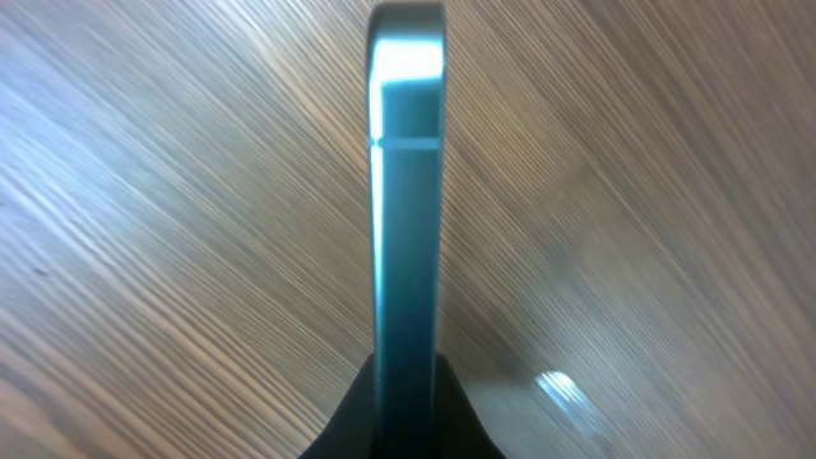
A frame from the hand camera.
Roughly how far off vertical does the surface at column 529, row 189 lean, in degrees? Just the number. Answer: 90
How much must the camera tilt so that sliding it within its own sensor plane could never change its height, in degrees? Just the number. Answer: 17
